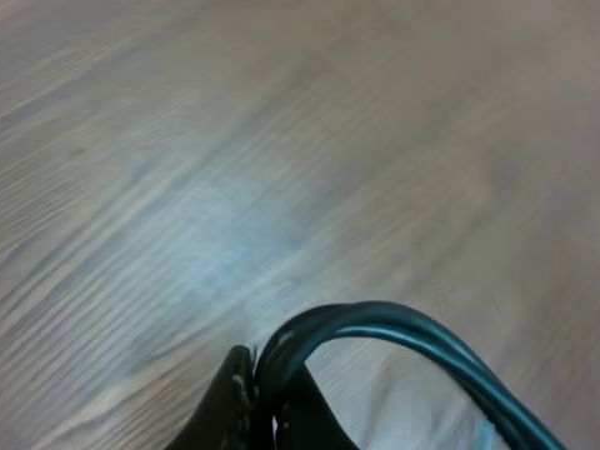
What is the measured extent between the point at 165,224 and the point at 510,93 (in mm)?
336

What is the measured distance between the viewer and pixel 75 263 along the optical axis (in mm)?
281

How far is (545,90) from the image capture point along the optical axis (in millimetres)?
401

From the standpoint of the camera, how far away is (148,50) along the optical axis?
334 mm

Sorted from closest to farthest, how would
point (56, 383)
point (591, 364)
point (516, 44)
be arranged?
point (56, 383) → point (591, 364) → point (516, 44)

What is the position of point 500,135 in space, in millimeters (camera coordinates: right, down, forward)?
(180, -81, 378)

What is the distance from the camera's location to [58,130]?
303 mm

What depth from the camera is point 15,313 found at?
266mm

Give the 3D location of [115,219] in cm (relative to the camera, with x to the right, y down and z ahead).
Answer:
(-13.8, -0.4, 29.5)

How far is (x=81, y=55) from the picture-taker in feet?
1.057

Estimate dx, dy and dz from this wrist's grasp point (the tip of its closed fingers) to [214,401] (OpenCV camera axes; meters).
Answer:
(-0.007, -0.004, -0.028)

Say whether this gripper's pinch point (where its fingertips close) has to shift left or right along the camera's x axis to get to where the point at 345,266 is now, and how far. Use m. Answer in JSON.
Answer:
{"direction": "right", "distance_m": 0.042}

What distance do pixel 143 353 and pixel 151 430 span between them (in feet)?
0.167

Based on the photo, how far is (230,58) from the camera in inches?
13.68

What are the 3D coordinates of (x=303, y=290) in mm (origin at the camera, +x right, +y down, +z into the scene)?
(2, 50, 308)

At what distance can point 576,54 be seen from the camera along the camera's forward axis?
16.54 inches

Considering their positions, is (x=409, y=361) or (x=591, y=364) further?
(x=591, y=364)

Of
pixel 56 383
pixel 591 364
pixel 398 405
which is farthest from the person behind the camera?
pixel 591 364

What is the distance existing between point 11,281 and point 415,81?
1.203 ft

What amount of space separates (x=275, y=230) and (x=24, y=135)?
8.16 inches

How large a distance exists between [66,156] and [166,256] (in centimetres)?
11.1

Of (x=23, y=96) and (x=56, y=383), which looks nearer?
(x=56, y=383)

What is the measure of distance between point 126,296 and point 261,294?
0.097 meters

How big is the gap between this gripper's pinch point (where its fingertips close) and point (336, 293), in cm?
22.1

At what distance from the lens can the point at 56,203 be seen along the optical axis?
11.38 inches

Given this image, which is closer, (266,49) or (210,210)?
(210,210)

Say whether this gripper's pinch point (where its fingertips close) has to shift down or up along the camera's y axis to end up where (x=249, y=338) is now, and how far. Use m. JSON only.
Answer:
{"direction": "down", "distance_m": 0.048}
